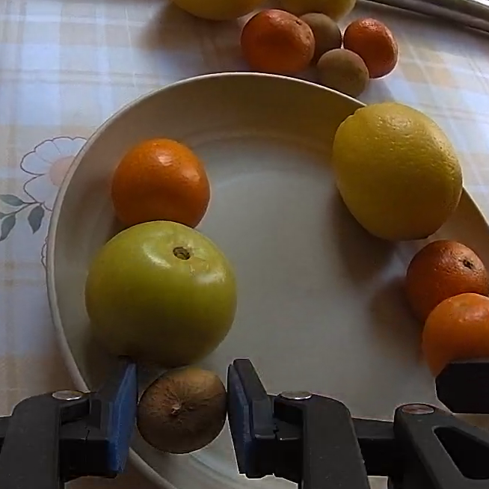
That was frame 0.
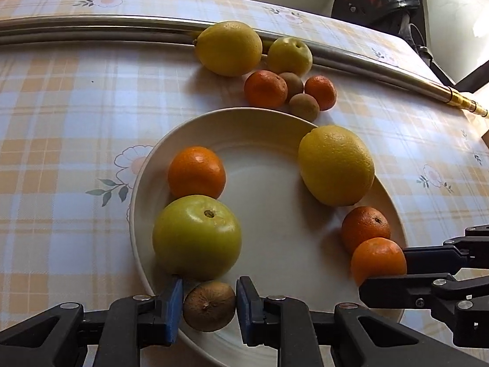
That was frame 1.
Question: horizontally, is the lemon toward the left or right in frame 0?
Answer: right

